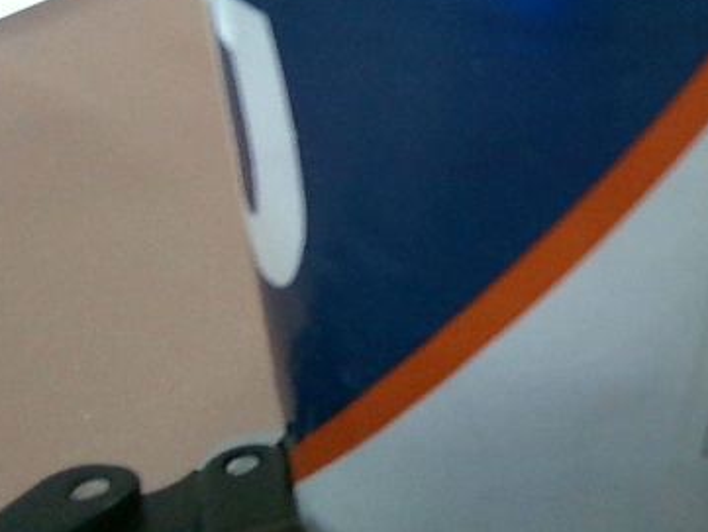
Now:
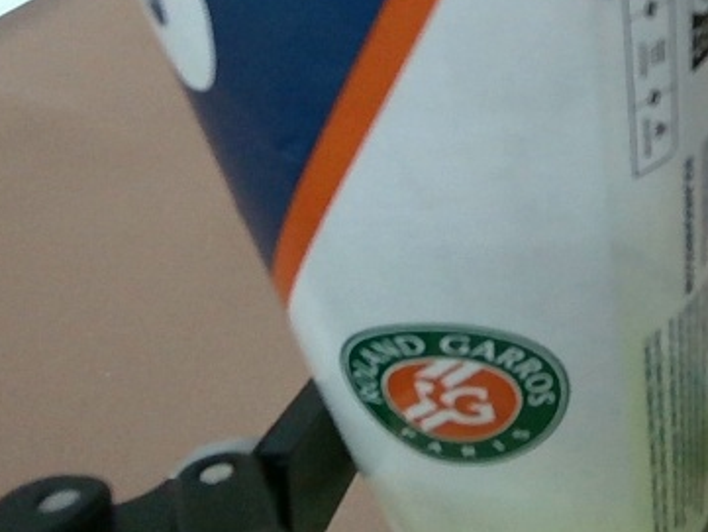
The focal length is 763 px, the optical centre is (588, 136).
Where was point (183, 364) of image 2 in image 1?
[166, 417]
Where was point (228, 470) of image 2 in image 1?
on the gripper
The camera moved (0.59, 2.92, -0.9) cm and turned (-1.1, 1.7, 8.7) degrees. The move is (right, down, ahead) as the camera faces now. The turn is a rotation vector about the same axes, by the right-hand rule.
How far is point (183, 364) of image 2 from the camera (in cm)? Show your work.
In image 1: (166, 417)
Lens distortion: small
With the camera's turn undone = (166, 417) rotated by (1.1, -1.7, -8.7) degrees = (186, 468)
Disparity in y = 468 − 364 = 104 px
Pixels from centre = 468 − 136 = 332 px
Depth = (focal length × move down − pixels from centre × move ahead) ÷ disparity = (763 × 2.92 − 332 × (-0.9)) ÷ 104 = (2227.96 − (-298.8)) ÷ 104 = 2526.76 ÷ 104 = 24.3 cm
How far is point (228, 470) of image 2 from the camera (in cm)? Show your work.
In image 1: it moves with the camera, so can't triangulate
Estimated depth ≈ 11.2 cm
